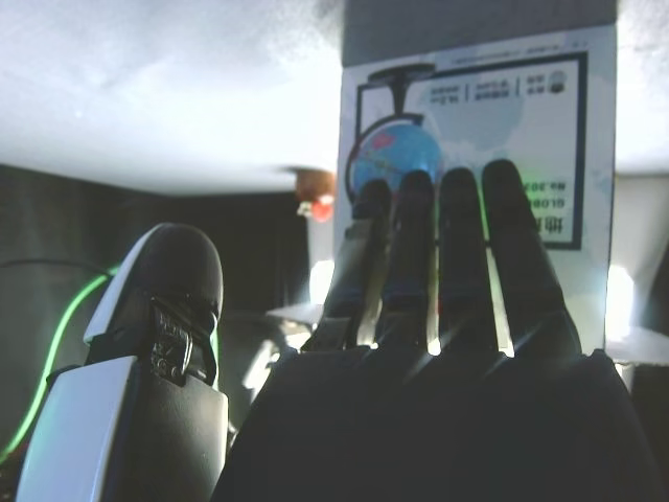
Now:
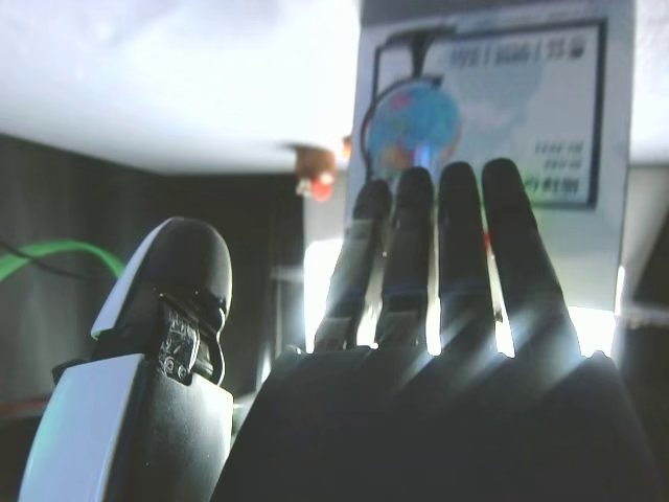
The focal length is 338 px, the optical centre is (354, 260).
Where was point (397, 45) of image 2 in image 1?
[378, 84]
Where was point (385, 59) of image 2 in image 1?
[367, 98]
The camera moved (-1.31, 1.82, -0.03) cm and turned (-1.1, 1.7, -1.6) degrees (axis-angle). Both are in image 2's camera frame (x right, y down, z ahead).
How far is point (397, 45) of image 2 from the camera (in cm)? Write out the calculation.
In image 1: (378, 84)
Lens distortion: small
Without the rotation = (378, 84) rotated by (1.1, -1.7, 1.6) degrees = (373, 77)
Parallax in y = 77 − 45 = 32 px
Pixels from centre = 77 − 260 = -183 px
Depth = (focal length × move down − pixels from centre × move ahead) ÷ parallax = (338 × 1.82 − (-183) × (-0.03)) ÷ 32 = (615.16 − 5.49) ÷ 32 = 609.67 ÷ 32 = 19.1 cm
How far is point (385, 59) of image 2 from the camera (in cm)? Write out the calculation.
In image 1: (367, 98)
Lens distortion: small
Without the rotation = (367, 98) rotated by (1.1, -1.7, 1.6) degrees = (362, 90)
Parallax in y = 90 − 59 = 31 px
Pixels from centre = 90 − 260 = -170 px
Depth = (focal length × move down − pixels from centre × move ahead) ÷ parallax = (338 × 1.82 − (-170) × (-0.03)) ÷ 31 = (615.16 − 5.1) ÷ 31 = 610.06 ÷ 31 = 19.7 cm
